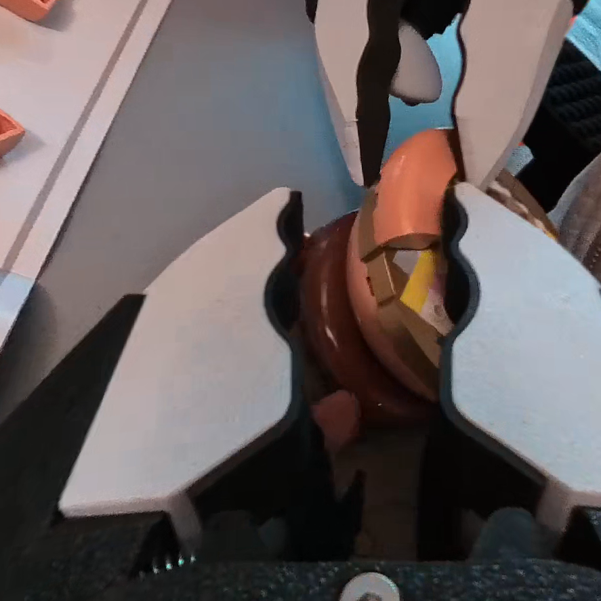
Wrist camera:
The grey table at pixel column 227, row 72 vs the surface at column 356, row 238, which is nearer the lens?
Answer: The surface at column 356, row 238 sits closer.
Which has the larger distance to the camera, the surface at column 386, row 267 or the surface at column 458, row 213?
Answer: The surface at column 386, row 267 is the farther one.
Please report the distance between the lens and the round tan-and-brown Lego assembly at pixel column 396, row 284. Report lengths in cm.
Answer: I'd estimate 13.5 cm.
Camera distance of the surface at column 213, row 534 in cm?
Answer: About 6.4 cm.
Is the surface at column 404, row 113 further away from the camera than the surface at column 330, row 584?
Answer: Yes
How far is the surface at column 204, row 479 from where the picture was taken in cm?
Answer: 7.0 cm.
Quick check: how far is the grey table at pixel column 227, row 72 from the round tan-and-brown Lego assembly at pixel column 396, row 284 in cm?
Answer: roughly 12.5 cm
